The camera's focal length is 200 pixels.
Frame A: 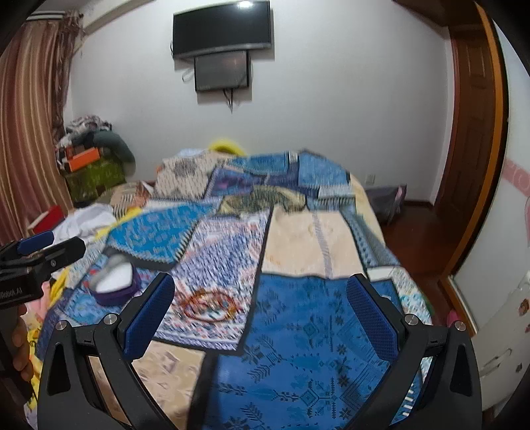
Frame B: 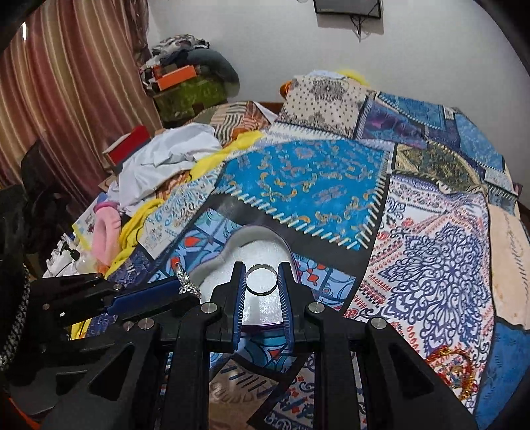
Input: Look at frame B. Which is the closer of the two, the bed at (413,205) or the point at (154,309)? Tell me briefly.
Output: Should be the point at (154,309).
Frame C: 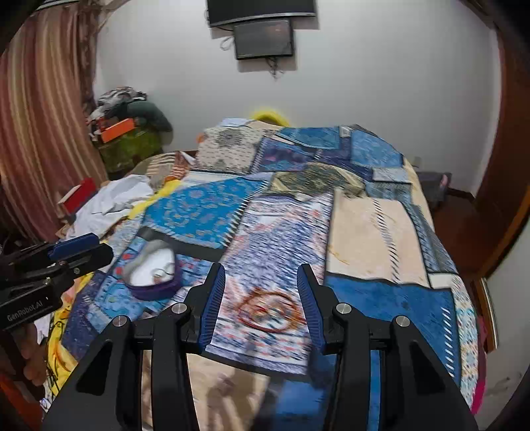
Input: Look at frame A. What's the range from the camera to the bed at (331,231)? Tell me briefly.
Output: Somewhere near 38.7 centimeters.
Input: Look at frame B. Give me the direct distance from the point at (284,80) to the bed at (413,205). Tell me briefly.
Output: About 145.5 centimeters, straight-line.
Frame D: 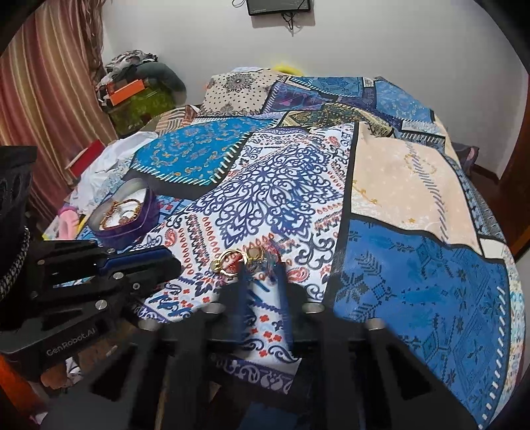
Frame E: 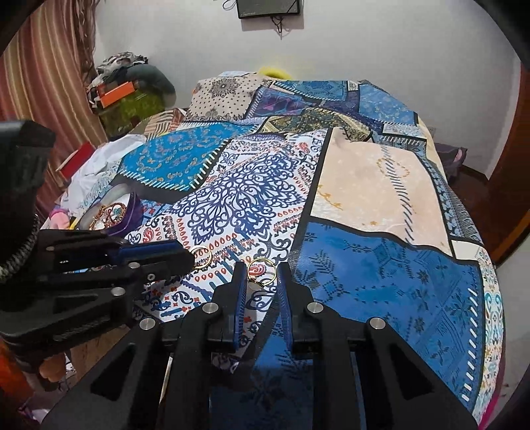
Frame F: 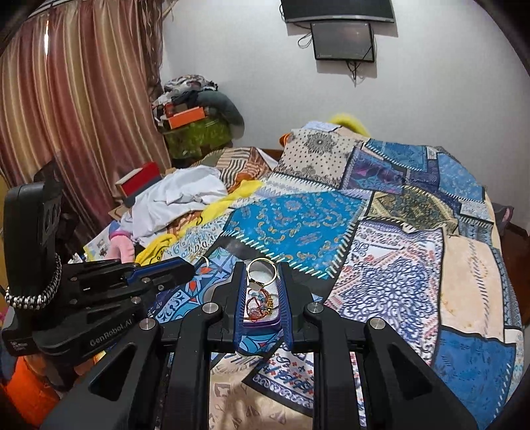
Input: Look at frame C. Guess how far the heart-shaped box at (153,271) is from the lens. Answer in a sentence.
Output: Its depth is about 27.4 centimeters.
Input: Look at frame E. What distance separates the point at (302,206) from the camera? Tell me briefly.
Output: About 18.0 centimeters.
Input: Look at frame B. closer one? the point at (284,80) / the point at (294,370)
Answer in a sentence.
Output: That would be the point at (294,370).
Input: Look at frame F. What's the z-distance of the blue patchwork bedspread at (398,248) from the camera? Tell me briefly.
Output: Maybe 26.8 centimeters.
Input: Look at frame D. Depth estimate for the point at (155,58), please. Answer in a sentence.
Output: It's about 116.5 centimeters away.
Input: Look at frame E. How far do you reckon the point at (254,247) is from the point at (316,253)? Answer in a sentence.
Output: I get 4.7 centimeters.
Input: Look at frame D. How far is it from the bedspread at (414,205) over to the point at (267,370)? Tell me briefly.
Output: Just about 18.3 centimeters.
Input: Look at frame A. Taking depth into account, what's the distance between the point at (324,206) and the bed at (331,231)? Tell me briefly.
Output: Roughly 24.0 centimeters.
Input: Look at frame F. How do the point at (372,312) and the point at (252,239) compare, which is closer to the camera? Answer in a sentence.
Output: The closer one is the point at (372,312).
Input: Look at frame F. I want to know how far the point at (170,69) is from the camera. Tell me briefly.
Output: 162.2 centimeters from the camera.
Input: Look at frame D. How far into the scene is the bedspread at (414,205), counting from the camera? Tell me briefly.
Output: Somewhere near 15.2 centimeters.
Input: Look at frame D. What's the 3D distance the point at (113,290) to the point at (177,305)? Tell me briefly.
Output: Around 4.1 centimeters.
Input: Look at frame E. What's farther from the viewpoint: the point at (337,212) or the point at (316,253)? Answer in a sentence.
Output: My answer is the point at (337,212).
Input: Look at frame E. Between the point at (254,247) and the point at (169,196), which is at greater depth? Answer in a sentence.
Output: That would be the point at (169,196).
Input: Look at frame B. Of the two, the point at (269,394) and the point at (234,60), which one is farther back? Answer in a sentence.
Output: It's the point at (234,60).
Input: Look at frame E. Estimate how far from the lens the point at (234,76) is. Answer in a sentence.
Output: The camera is 59.7 centimeters from the point at (234,76).
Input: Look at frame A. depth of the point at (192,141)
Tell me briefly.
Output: Approximately 151.5 centimeters.
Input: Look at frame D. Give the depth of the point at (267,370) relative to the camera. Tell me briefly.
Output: 7.2 centimeters.
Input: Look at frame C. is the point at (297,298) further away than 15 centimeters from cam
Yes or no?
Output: yes
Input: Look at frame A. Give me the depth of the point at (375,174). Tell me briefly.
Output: Looks like 155.8 centimeters.
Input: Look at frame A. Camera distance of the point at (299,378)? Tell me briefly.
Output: Approximately 13.8 centimeters.
